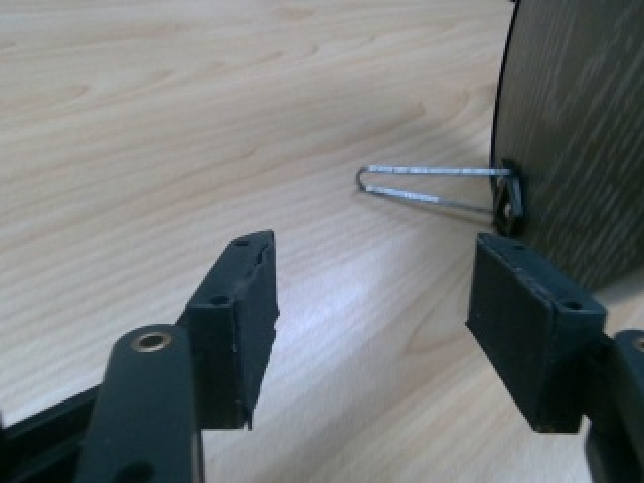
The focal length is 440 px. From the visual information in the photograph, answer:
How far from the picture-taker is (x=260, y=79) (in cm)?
28.1

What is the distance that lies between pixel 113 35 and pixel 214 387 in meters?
0.295

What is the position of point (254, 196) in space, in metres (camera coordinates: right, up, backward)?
(-0.031, 0.021, -0.203)

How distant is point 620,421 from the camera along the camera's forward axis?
2.40 inches

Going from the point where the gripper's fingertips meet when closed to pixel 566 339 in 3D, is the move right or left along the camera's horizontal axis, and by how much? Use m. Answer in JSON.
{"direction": "right", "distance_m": 0.027}

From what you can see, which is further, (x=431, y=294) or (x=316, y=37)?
(x=316, y=37)

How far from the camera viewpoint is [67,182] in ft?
0.619

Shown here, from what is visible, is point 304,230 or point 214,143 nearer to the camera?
point 304,230

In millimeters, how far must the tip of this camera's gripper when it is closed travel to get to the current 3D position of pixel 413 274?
76

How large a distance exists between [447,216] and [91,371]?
0.539ft

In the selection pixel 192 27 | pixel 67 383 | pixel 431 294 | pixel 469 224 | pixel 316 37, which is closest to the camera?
pixel 67 383

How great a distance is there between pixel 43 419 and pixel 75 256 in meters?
0.113

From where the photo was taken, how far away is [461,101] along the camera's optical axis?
309 mm

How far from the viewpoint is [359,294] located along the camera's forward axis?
6.79 inches

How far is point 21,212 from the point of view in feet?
0.569

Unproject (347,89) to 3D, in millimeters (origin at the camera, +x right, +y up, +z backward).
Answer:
(17, 102, -293)

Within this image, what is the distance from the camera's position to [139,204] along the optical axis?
0.187 m

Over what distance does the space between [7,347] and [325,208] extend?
12.9cm

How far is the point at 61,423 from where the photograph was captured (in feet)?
0.214

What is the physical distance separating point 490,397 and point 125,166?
0.181 meters

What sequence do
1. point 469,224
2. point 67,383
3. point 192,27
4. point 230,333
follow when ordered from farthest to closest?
1. point 192,27
2. point 469,224
3. point 67,383
4. point 230,333

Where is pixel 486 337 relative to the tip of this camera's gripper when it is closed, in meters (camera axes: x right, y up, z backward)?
(0.023, -0.013, 0.019)

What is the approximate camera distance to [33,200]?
0.178 meters

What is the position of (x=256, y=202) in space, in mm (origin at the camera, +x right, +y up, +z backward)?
(-30, 18, -200)

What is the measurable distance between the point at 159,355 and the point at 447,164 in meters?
0.215

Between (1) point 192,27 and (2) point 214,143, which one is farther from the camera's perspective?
(1) point 192,27

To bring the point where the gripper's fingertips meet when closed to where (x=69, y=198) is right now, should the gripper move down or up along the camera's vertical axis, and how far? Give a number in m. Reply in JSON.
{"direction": "up", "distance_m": 0.026}
